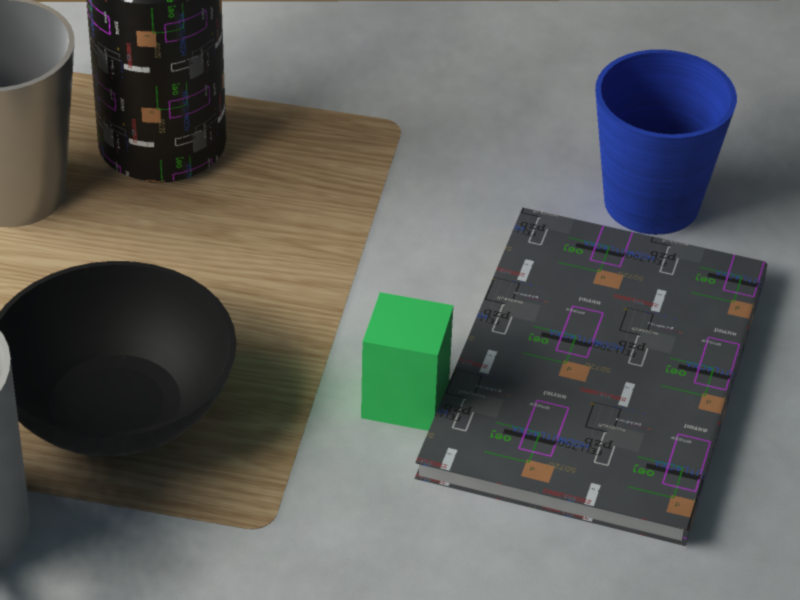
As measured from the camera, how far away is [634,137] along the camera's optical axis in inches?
49.80

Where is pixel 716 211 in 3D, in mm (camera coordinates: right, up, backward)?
(178, 50, -1336)

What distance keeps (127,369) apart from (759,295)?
1.120 feet

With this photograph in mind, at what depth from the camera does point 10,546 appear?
113.1 cm

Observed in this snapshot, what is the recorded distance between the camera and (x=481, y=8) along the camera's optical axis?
1469 millimetres

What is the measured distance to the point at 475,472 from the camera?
1.171 m

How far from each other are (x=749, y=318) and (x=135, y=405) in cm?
32.6

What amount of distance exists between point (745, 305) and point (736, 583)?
0.183 meters

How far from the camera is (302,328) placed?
125.9 cm

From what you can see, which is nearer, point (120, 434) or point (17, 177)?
point (120, 434)

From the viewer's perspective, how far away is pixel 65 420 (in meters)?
1.200

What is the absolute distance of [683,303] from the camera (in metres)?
1.263

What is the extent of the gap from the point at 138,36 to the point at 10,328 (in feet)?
0.577

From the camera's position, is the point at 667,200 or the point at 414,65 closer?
the point at 667,200

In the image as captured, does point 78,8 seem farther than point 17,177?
Yes

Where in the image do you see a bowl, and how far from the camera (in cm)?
(116, 356), 123.4 cm

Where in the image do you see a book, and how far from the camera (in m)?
(596, 376), 1.221 m

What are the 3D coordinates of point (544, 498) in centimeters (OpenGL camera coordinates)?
(7.1, -9.8, -116.7)

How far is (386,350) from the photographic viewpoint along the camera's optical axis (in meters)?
1.175
